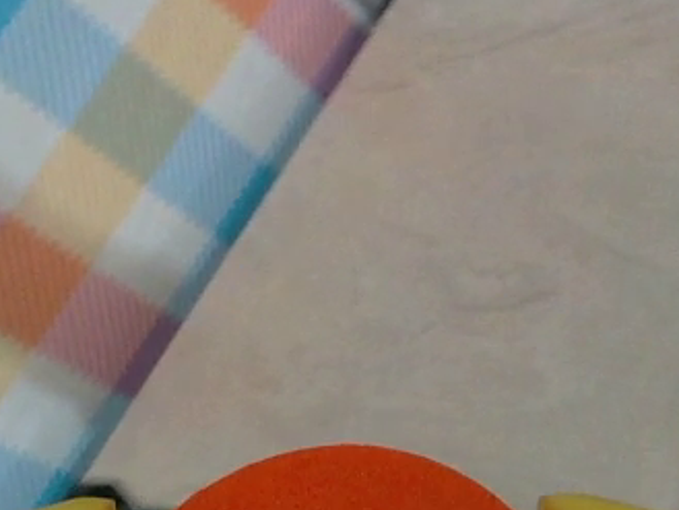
From this vantage point, how far off is point (85, 248)?
About 70.9 centimeters.
From this vantage point, how far off is point (372, 314)?
About 55.7 centimeters.
From this vantage point, how far off is point (483, 149)?
About 57.1 centimeters.
